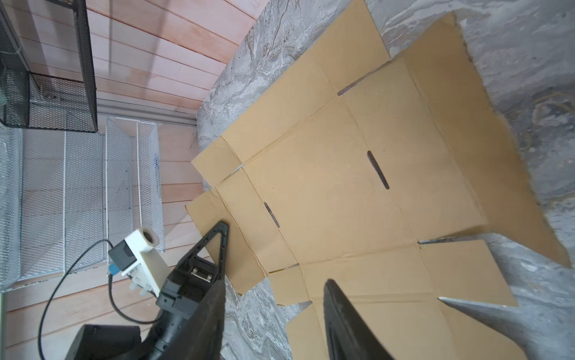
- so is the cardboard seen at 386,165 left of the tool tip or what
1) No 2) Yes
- 1
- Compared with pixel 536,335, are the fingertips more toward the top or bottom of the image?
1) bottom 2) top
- 2
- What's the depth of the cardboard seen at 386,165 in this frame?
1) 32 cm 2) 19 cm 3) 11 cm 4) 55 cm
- 2
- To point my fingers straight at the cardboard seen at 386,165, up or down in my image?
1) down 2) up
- 2
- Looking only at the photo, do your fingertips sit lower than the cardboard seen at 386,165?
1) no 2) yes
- 2
